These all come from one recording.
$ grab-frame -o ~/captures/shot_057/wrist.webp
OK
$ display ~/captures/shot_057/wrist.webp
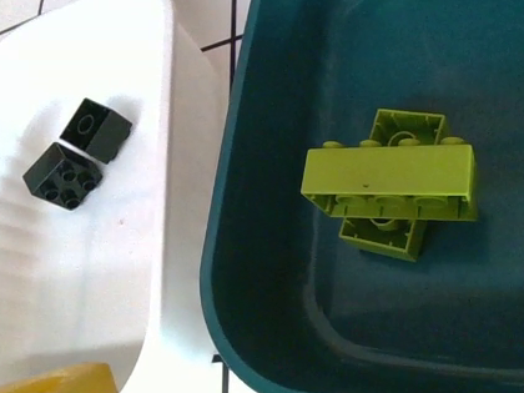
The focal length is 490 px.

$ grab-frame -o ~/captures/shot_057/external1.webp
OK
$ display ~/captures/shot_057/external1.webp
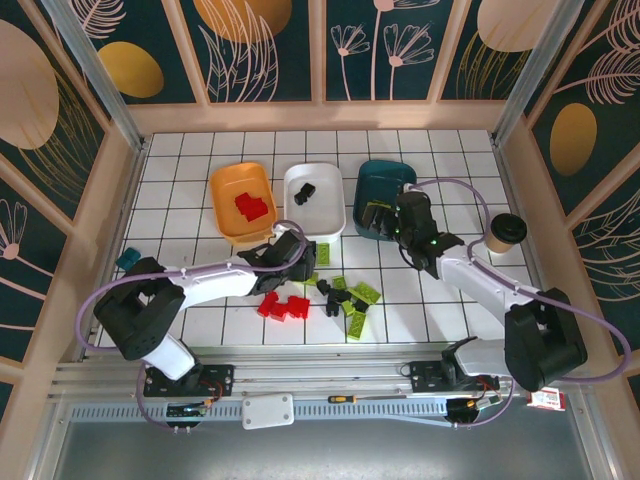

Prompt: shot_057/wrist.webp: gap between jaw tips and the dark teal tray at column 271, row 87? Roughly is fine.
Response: 17 cm

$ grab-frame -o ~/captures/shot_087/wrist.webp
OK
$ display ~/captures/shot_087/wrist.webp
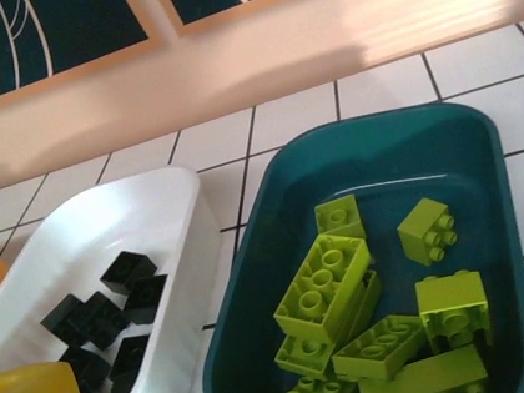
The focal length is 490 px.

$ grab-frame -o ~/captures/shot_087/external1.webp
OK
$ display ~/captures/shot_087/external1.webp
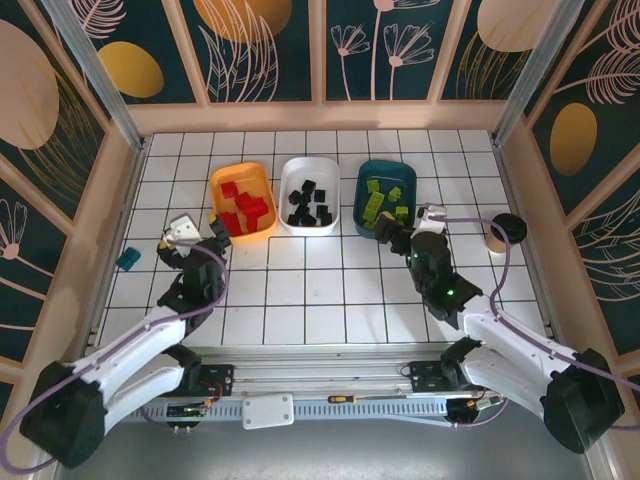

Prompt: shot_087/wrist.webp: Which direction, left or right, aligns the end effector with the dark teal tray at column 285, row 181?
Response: left

